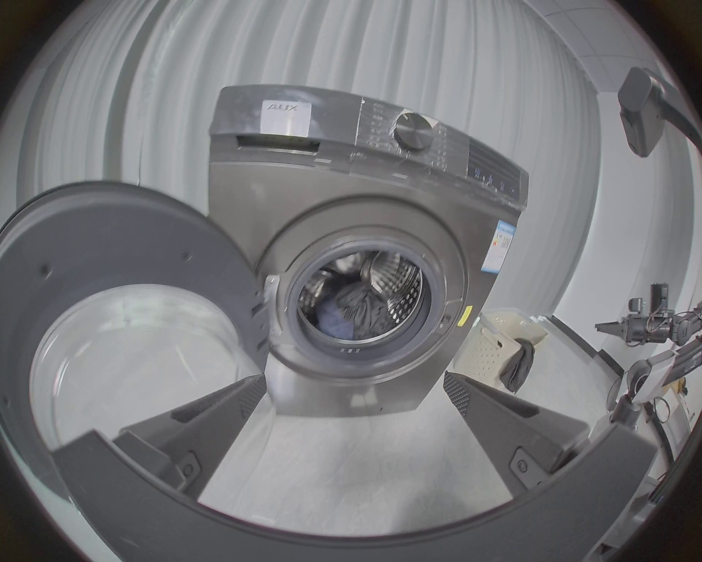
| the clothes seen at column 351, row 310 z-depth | 0.562 m |
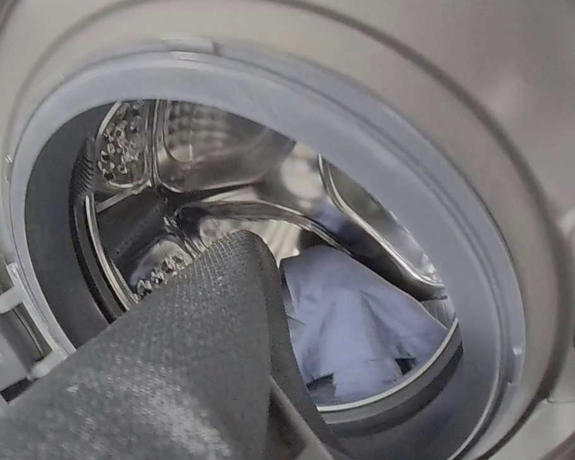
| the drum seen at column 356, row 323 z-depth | 0.322 m |
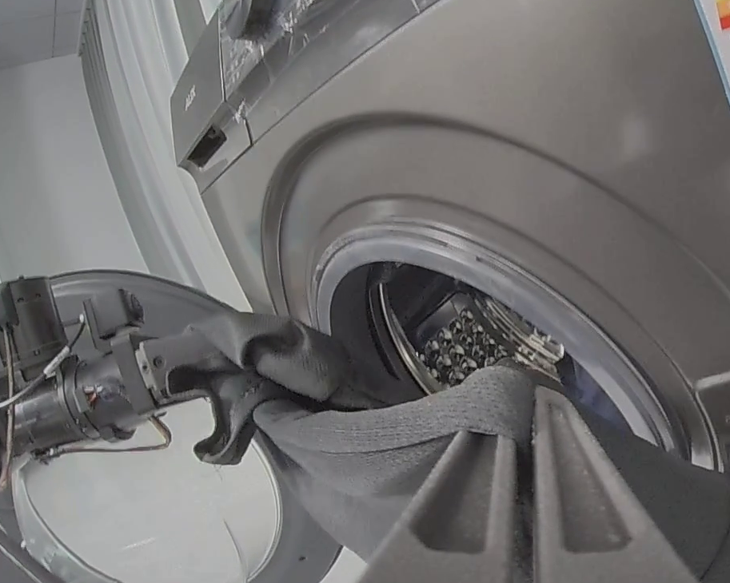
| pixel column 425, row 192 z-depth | 0.223 m |
